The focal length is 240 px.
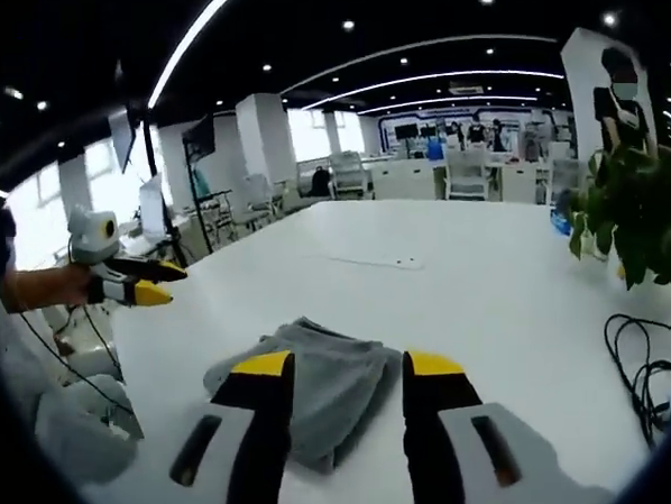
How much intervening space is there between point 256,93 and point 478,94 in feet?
18.24

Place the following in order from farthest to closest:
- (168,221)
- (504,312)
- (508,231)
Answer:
(168,221) > (508,231) > (504,312)

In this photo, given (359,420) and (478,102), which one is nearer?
(359,420)

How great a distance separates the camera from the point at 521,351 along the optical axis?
0.23 m

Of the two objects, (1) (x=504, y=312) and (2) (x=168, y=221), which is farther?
(2) (x=168, y=221)

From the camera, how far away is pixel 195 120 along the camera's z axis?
400.6 cm

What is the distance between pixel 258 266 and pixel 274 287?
15.7cm

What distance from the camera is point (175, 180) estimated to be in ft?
12.53

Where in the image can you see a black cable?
(643, 373)

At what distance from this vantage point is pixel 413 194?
265.8 centimetres

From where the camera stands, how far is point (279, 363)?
93 millimetres

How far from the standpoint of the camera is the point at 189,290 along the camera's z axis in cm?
58.3

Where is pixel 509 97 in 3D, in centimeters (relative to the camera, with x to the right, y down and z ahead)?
(456.0, -404.6, 390.4)

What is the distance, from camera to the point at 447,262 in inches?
19.15

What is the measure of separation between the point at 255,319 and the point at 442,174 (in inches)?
109.60

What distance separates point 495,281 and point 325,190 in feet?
8.81

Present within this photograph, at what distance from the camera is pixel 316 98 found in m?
5.19

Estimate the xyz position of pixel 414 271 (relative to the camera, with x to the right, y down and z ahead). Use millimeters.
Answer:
(167, 41, 482)
